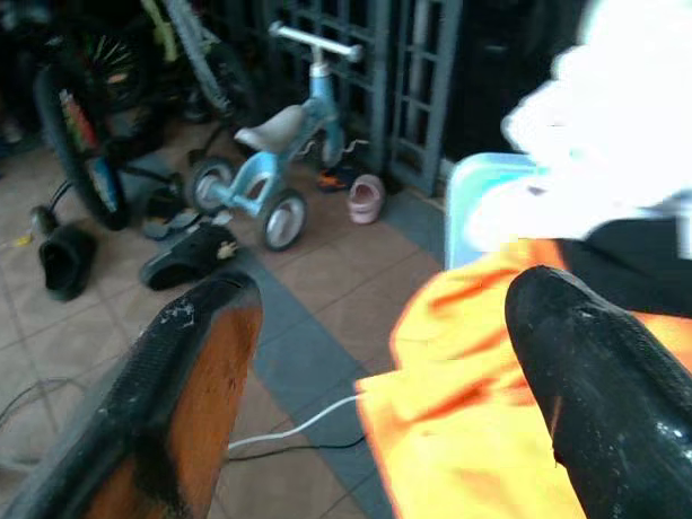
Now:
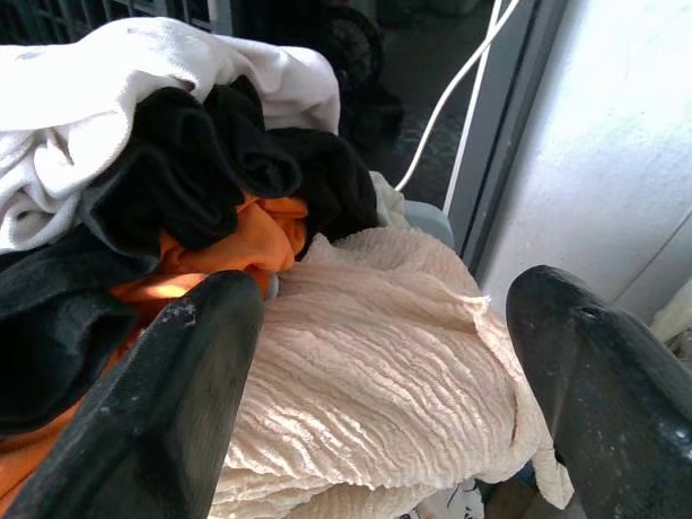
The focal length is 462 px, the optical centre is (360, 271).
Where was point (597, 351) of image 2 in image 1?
on the gripper
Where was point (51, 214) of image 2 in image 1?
out of view
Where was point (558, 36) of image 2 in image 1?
out of view
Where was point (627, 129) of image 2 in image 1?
out of view
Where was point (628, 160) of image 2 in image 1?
out of view
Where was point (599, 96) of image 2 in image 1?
out of view
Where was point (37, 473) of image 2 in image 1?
on the gripper
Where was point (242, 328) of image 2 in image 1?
on the gripper
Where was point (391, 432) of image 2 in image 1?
out of view
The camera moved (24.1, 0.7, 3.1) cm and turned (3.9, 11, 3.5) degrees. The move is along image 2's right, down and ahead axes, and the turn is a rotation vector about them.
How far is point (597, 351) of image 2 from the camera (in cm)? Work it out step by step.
Match in image 1: it moves with the camera, so can't triangulate
Depth ~ 6.8 cm
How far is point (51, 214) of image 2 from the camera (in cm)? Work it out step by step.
Match in image 1: out of view, so can't triangulate
Depth ~ 13.6 cm
